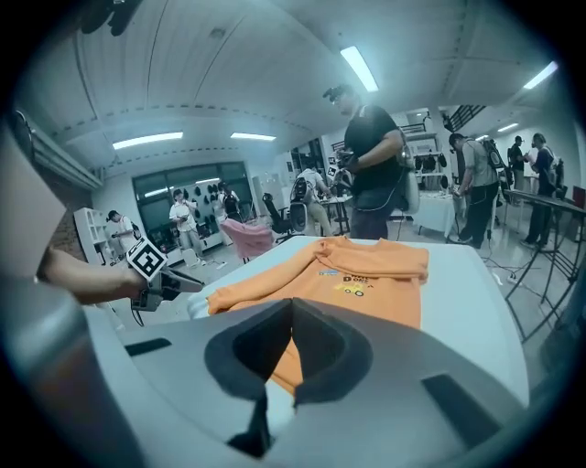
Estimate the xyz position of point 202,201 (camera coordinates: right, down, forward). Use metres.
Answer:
(-2.725, -0.955, 3.779)

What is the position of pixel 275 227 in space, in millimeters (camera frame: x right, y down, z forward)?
(-321, -106, 2689)

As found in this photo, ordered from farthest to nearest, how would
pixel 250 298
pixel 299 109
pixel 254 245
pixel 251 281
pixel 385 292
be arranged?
pixel 299 109
pixel 254 245
pixel 251 281
pixel 250 298
pixel 385 292

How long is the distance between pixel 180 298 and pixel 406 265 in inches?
99.93

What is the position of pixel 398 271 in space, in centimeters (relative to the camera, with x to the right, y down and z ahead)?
(24.9, 9.0, 26.8)

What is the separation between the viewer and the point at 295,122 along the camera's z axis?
10.003ft

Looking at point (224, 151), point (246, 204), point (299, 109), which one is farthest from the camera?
point (246, 204)

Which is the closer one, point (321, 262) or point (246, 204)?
point (321, 262)

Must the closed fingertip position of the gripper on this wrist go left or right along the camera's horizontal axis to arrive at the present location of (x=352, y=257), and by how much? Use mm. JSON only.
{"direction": "right", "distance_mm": 209}

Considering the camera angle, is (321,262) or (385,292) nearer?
(385,292)

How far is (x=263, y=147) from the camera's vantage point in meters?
4.317

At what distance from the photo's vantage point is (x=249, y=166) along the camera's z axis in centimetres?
443.2

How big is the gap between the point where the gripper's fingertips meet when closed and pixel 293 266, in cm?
32.5

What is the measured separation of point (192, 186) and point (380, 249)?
4745mm

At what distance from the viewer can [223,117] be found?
6.898ft

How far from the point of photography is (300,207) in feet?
6.615

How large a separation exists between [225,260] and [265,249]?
127.2 centimetres

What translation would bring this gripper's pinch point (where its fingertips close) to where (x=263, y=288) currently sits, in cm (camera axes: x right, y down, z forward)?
(-6.9, 9.8, 24.8)

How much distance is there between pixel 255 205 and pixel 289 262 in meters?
4.818

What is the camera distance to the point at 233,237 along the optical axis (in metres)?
1.846

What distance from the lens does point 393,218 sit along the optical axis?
2868mm

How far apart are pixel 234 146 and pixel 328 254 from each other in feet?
15.329

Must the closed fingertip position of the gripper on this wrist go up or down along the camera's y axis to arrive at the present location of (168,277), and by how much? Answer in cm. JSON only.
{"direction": "down", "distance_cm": 5.0}

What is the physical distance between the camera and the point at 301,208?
2.019 metres

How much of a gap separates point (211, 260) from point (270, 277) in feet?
10.282

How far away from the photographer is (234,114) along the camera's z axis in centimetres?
213.8
